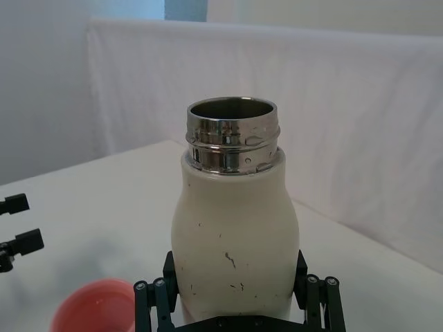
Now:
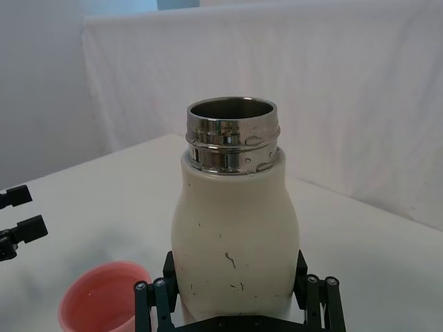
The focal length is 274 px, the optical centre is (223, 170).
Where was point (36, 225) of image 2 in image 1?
[33, 238]
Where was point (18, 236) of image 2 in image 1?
[15, 248]
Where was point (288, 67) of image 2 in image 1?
[288, 91]
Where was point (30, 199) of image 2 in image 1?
[27, 207]
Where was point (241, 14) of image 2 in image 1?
[247, 36]
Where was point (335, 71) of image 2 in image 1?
[333, 101]
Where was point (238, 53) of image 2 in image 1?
[241, 72]
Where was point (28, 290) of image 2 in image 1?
[16, 296]
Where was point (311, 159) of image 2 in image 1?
[304, 181]
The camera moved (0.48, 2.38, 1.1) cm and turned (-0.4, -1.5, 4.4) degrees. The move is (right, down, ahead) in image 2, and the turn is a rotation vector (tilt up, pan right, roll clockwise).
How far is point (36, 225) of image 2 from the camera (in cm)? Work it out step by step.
In image 1: (33, 238)
Lens distortion: small
Without the rotation = (33, 238) rotated by (0.4, 1.5, -4.4) degrees = (49, 249)
Parallax in y = 249 - 225 = 24 px
Pixels from centre = 249 - 170 = 79 px
Depth = (focal length × move down - pixels from centre × move ahead) / parallax = (274 × 2.38 - 79 × 1.1) / 24 = (652.12 - 86.9) / 24 = 565.22 / 24 = 23.6 cm
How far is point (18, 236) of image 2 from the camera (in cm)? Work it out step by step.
In image 1: (15, 248)
Lens distortion: small
Without the rotation = (15, 248) rotated by (0.4, 1.5, -4.4) degrees = (33, 260)
Parallax in y = 260 - 236 = 24 px
Pixels from centre = 260 - 170 = 90 px
Depth = (focal length × move down - pixels from centre × move ahead) / parallax = (274 × 2.38 - 90 × 1.1) / 24 = (652.12 - 99) / 24 = 553.12 / 24 = 23.0 cm
